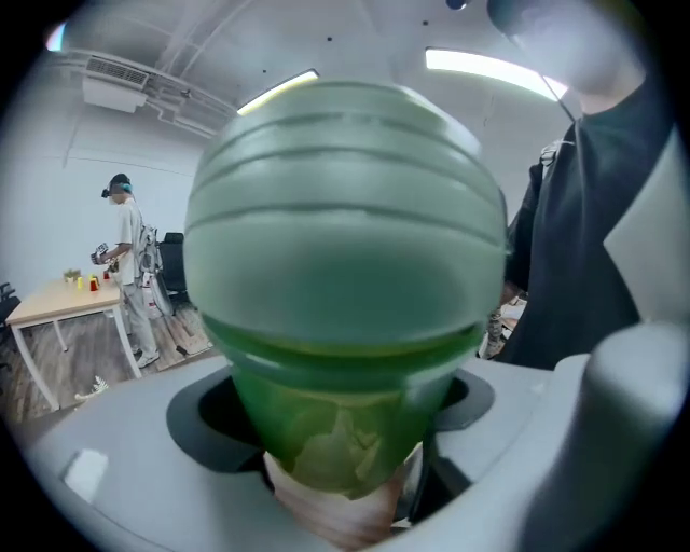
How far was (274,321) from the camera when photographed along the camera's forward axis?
3.77 inches

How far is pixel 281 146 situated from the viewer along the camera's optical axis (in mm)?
93

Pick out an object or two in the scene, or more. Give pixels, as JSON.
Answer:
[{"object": "lid", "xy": [345, 226]}]

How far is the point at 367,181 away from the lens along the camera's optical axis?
9.5cm

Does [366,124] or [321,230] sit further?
[366,124]

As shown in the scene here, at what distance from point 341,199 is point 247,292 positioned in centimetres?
8.4

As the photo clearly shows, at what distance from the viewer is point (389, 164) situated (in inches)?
5.09

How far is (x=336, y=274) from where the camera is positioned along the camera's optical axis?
0.308 ft

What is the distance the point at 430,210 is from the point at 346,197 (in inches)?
2.22

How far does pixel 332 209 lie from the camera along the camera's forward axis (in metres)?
0.09

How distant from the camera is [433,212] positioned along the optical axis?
0.315 feet

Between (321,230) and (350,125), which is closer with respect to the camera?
(321,230)

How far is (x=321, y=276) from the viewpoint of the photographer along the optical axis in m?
0.09

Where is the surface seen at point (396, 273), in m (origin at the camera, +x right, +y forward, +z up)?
(0.032, 0.093, 0.000)

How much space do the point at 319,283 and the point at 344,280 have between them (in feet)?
0.05

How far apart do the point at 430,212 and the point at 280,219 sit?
9.6cm

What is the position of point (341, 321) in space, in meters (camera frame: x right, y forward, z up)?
(0.000, 0.097, -0.030)
